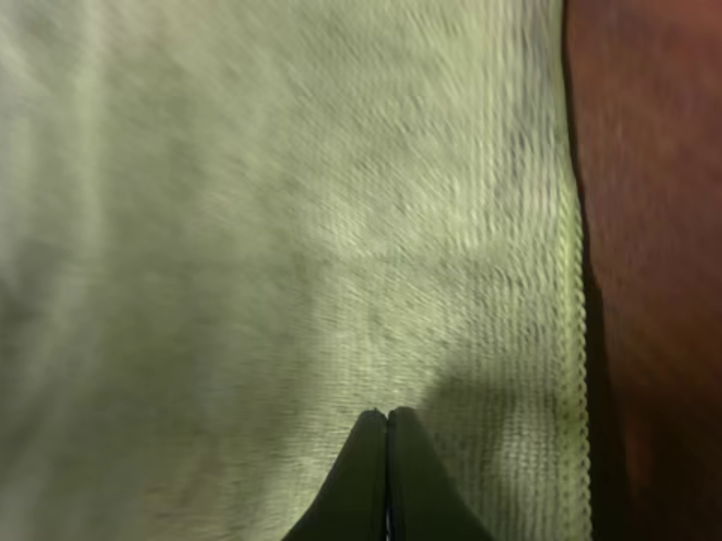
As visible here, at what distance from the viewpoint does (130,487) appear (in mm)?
141

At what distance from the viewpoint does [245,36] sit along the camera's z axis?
0.134 m

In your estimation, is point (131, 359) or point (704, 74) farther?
point (131, 359)

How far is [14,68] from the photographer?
0.584 feet

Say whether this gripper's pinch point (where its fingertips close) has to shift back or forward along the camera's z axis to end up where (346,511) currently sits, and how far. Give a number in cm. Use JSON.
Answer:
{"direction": "back", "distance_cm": 3.6}

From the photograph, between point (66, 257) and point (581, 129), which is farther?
point (66, 257)

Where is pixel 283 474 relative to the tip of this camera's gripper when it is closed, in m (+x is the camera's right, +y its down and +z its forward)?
(-0.023, 0.017, 0.029)

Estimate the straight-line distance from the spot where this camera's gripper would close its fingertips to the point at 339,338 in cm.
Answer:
3.2

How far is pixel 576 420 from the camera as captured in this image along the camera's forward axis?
0.317 feet

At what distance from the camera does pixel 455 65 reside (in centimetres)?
10.9

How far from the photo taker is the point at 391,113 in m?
0.115

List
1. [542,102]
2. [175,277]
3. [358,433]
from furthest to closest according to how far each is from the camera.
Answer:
[175,277], [542,102], [358,433]

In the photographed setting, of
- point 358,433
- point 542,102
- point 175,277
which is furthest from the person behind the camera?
point 175,277

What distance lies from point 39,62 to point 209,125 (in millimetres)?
83

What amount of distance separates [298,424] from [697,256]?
9.6 centimetres

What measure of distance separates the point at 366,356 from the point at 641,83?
0.275 ft

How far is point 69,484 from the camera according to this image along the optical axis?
0.150 meters

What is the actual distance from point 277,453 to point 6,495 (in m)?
0.102

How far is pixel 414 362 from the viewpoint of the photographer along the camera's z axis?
112 mm

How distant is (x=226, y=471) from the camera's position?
0.130 meters

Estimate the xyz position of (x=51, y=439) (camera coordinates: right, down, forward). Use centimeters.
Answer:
(-9.7, 5.3, 15.6)

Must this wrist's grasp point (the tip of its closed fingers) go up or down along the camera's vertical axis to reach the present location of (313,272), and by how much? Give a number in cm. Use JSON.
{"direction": "up", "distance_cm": 3.4}

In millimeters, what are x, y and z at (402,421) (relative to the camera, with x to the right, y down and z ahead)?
(7, 27, 86)

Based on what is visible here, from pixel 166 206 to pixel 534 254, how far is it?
106 mm

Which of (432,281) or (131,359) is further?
(131,359)

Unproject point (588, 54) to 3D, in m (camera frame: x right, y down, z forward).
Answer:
(0.048, -0.046, 0.101)

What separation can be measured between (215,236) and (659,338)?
0.367 feet
